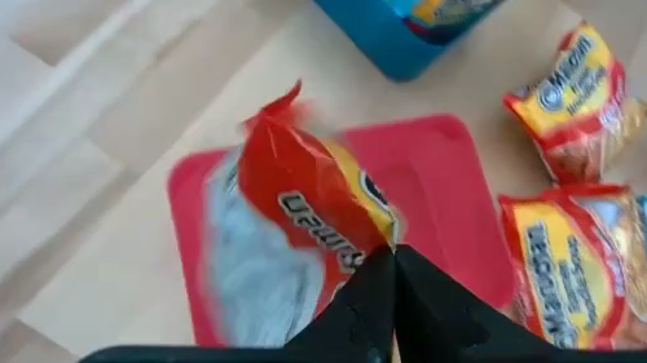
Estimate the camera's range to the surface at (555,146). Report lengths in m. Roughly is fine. Close to 0.31 metres.
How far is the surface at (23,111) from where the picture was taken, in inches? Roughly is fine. Its depth is about 11 inches.
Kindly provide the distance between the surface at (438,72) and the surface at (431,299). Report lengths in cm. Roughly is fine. They're about 31 centimetres apart.
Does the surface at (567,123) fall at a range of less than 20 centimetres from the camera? No.
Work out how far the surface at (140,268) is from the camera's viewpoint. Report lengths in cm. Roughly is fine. I'd estimate 27 centimetres.
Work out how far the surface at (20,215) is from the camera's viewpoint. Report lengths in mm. The camera is 265 millimetres from the surface at (20,215).
